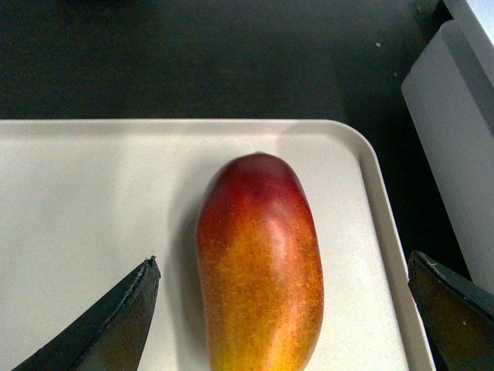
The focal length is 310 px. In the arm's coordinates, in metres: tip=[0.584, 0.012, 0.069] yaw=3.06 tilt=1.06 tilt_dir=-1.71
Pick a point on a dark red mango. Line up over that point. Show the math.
Dark red mango: at (260, 263)
Where the gripper would land: (272, 285)
Gap right in the image ≈ -0.005 m
Gap up in the image ≈ 0.009 m
Image right, in the arm's axes = (cos(yaw), sin(yaw)) = (cos(3.06), sin(3.06)) = (-0.997, 0.082)
Image up, in the arm's axes = (-sin(yaw), cos(yaw)) = (-0.082, -0.997)
Move = gap right × image right + gap up × image up = -0.005 × (-0.997, 0.082) + 0.009 × (-0.082, -0.997) = (0.004, -0.009) m
Target = tip + move = (0.584, 0.012) + (0.004, -0.009) = (0.588, 0.003) m
Length of the move = √(0.004² + (-0.009)²) = 0.010 m
Lined up before the move (within 0.02 m)? 0.010 < 0.02, so yes
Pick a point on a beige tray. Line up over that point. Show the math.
Beige tray: at (78, 200)
Where the gripper would land: (272, 285)
Gap right in the image ≈ -0.115 m
Gap up in the image ≈ 0.067 m
Image right, in the arm's axes = (cos(yaw), sin(yaw)) = (cos(3.06), sin(3.06)) = (-0.997, 0.082)
Image up, in the arm's axes = (-sin(yaw), cos(yaw)) = (-0.082, -0.997)
Move = gap right × image right + gap up × image up = -0.115 × (-0.997, 0.082) + 0.067 × (-0.082, -0.997) = (0.109, -0.076) m
Target = tip + move = (0.584, 0.012) + (0.109, -0.076) = (0.693, -0.064) m
Length of the move = √(0.109² + (-0.076)²) = 0.133 m
Lined up before the move (within 0.02 m)? 0.133 ≥ 0.02, so no
